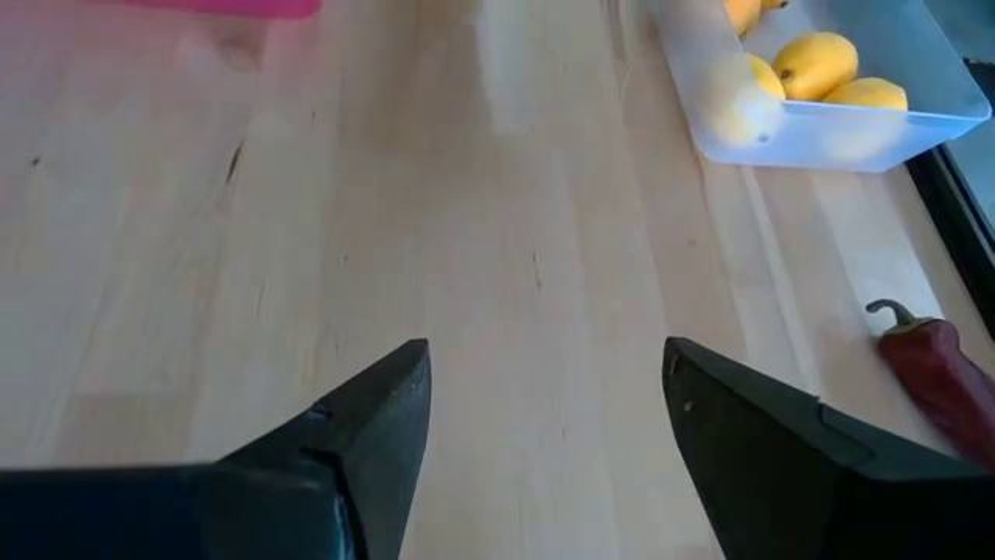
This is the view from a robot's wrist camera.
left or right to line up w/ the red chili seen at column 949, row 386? My answer: right.
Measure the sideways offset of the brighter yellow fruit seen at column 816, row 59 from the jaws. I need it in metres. From here, 0.214 m right.
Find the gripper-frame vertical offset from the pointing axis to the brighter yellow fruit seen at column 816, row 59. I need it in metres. Shift 0.075 m up.
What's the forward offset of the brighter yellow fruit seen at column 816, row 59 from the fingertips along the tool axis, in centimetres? The brighter yellow fruit seen at column 816, row 59: 28.7 cm.
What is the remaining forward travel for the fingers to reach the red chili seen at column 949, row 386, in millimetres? That'd be 143 mm.
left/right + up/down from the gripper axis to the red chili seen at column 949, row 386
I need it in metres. You'd move 0.240 m right and 0.098 m down.
